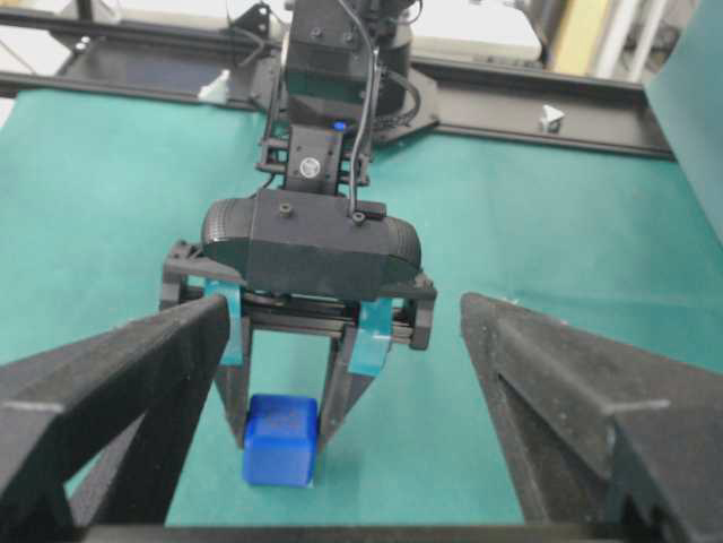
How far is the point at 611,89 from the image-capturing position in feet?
2.878

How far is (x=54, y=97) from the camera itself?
2.376ft

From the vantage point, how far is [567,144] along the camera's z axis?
0.773 m

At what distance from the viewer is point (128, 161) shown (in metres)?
0.667

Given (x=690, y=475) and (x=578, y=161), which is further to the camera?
(x=578, y=161)

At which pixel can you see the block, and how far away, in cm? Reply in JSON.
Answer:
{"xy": [281, 440], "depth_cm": 41.3}

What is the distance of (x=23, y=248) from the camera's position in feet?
1.824

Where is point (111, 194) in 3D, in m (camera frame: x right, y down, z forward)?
(-0.209, -0.075, 0.627)

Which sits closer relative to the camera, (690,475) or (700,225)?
(690,475)

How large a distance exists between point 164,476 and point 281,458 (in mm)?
299

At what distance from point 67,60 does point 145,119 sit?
6.08 inches

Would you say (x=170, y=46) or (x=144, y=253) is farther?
(x=170, y=46)

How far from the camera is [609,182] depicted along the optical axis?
742mm

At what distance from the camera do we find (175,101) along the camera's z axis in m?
0.746

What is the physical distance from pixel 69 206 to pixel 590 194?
481mm

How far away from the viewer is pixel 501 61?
105.9 cm

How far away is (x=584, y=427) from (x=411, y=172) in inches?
24.84

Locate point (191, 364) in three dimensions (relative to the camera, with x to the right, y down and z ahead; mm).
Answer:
(-30, 15, 133)
